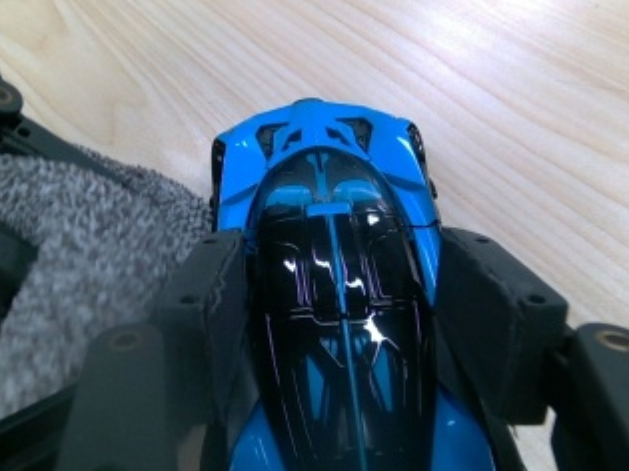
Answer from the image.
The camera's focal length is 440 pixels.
Input: Where along the depth axis is the blue toy car located at (336,288), counting from the camera? Report lengths in mm. Format: JSON
Output: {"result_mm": 87}
Input: Where along the depth axis is the surface at (552,272), counting from the camera? Report lengths in mm. Format: JSON
Output: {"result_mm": 138}
Input: Where along the depth axis is the surface at (376,92), counting from the camera? Report lengths in mm. Format: JSON
Output: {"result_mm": 182}
Input: Where along the depth axis is the surface at (482,106), counting from the camera? Report lengths in mm. Format: JSON
Output: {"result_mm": 176}
Input: Where along the depth axis is the surface at (38,212), counting from the camera? Report lengths in mm. Format: JSON
Output: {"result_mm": 100}
